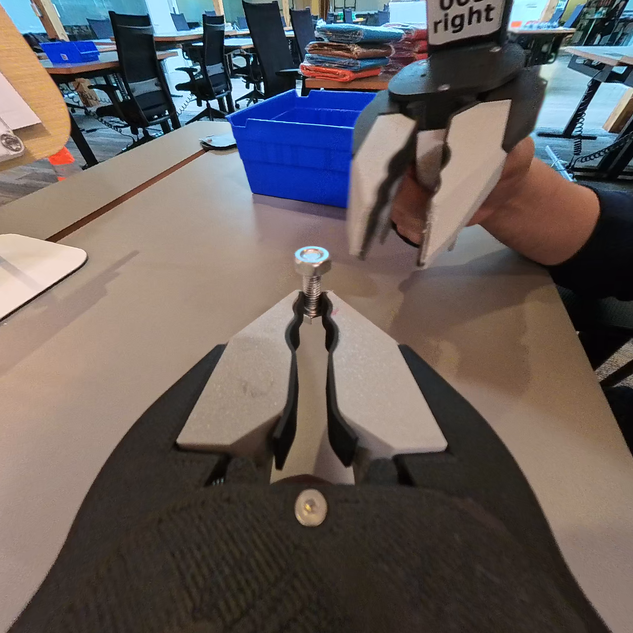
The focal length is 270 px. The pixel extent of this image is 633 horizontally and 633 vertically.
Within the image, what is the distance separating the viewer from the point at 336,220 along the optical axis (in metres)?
0.38

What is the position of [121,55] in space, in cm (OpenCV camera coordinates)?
(-145.5, -194.8, 202.1)

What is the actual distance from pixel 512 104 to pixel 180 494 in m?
0.20

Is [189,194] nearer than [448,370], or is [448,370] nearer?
[448,370]

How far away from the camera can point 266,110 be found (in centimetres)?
43.3

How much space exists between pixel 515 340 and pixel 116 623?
10.94 inches

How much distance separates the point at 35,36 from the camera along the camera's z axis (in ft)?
11.48

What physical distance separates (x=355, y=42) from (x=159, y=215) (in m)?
1.49

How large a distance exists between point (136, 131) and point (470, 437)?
3553 millimetres

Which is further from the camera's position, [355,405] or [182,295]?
[182,295]

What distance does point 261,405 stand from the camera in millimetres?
73

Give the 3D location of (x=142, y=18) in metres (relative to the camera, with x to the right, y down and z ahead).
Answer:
(-1.351, -2.319, 2.105)

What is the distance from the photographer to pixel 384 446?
6.4 centimetres

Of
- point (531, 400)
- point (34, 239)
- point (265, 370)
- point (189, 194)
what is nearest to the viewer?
point (265, 370)

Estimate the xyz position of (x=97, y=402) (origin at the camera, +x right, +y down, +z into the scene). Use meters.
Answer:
(-0.161, 0.063, 0.198)

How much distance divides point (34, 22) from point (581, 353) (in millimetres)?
6837

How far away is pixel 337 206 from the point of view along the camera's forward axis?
400mm

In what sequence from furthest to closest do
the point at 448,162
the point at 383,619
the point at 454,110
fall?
the point at 454,110 > the point at 448,162 > the point at 383,619

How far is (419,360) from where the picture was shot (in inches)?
3.51

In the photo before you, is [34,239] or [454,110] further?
[34,239]

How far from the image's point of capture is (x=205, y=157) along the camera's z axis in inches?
21.87

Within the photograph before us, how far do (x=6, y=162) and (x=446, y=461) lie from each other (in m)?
0.37

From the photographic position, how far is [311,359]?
0.22 m
